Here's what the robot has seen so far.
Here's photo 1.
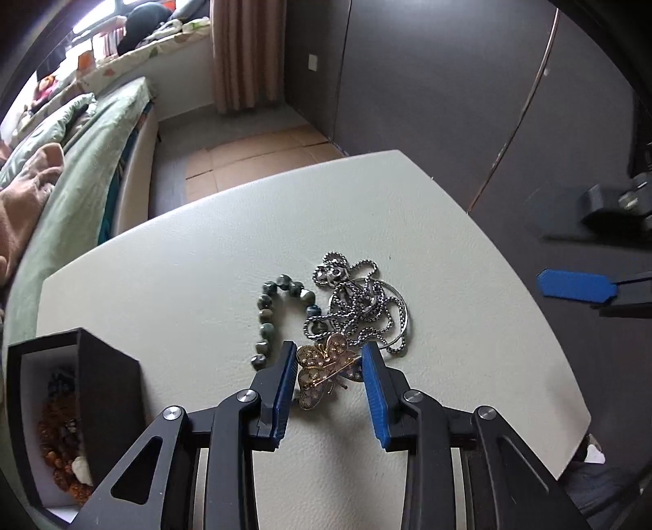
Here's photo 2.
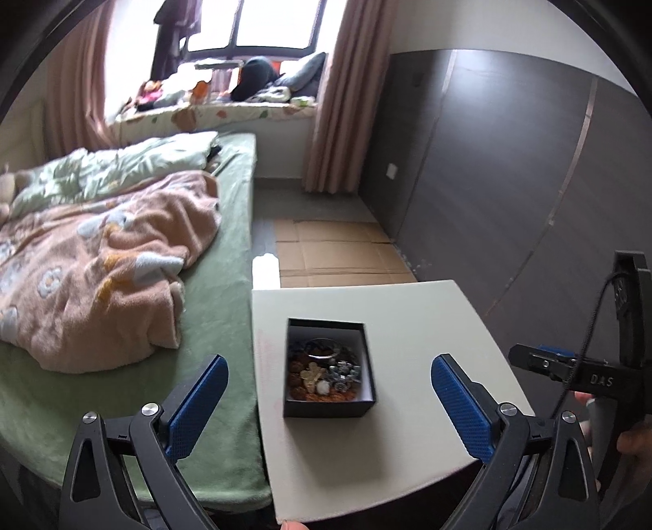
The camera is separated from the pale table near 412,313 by 441 mm.
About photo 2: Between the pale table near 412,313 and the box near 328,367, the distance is 207 mm.
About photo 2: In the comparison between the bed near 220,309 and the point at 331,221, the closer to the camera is the bed near 220,309.
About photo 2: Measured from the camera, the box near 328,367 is 313 mm away.
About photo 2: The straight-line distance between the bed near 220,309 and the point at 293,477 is 270 mm.
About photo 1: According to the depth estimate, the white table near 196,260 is 163 mm from the camera.
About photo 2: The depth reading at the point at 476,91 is 657 mm.
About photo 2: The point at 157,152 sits 645 mm from the camera.
